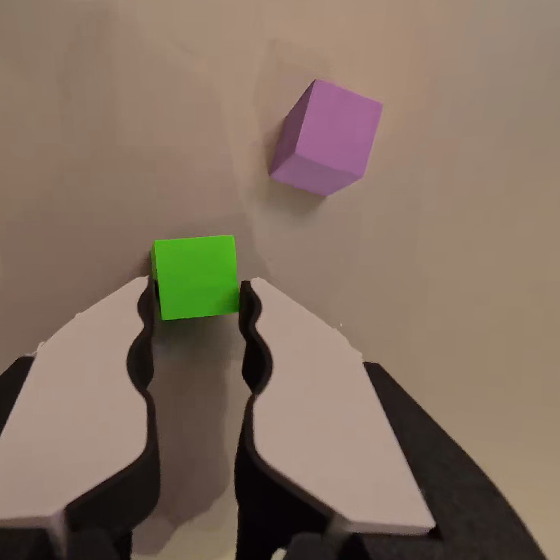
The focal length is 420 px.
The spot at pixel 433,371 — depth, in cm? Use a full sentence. The camera sees the spot at pixel 433,371 at a depth of 18.8 cm.
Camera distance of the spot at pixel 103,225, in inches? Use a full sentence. From where the picture was taken, the spot at pixel 103,225 is about 5.7 in away.
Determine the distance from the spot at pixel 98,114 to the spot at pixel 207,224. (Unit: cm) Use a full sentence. Measured in 3D, the distance from the spot at pixel 98,114 to the spot at pixel 207,224 is 5.4 cm.
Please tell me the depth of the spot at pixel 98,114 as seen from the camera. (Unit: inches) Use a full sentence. The estimated depth of the spot at pixel 98,114 from the camera is 5.7 in.
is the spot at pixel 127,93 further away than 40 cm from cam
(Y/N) N
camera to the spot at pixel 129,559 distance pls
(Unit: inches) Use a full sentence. The range from the camera to the spot at pixel 129,559 is 5.5 in.
